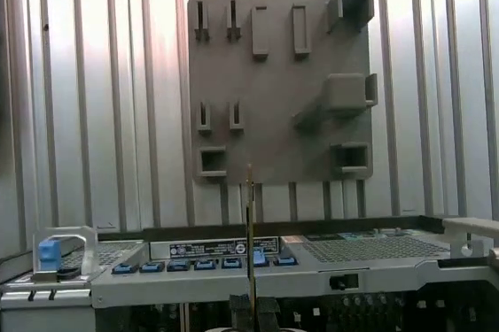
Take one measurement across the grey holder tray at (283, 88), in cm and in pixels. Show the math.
Actual span ≈ 20.2 cm
Edge pixels: (189, 89), (375, 83)
Span in the image = √((375 − 189)² + (89 − 83)²) = 186 px
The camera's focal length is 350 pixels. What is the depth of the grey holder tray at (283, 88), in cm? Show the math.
Distance from the camera = focal length × actual span ÷ span in the image = 350 × 20.2 ÷ 186 = 38.0 cm
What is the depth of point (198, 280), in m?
0.238
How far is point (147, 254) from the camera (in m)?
0.380
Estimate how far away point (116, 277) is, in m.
0.249
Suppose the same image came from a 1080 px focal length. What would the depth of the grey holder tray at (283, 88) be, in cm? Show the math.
Distance from the camera = focal length × actual span ÷ span in the image = 1080 × 20.2 ÷ 186 = 117.3 cm
